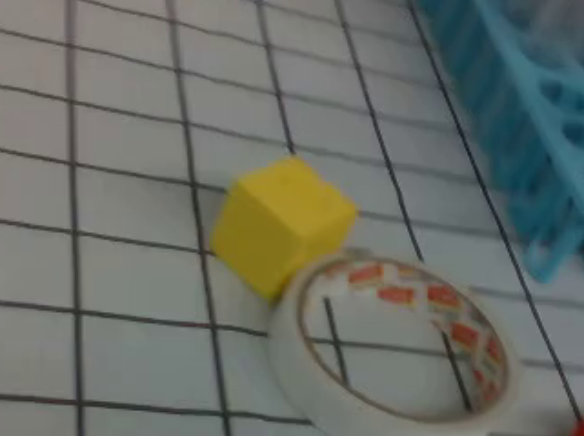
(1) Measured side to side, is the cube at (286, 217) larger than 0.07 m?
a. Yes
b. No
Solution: b.
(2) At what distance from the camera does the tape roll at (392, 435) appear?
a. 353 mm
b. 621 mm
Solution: a.
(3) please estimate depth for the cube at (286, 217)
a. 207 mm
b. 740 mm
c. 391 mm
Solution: c.
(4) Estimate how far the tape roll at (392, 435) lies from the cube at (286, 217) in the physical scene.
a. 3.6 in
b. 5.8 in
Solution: a.
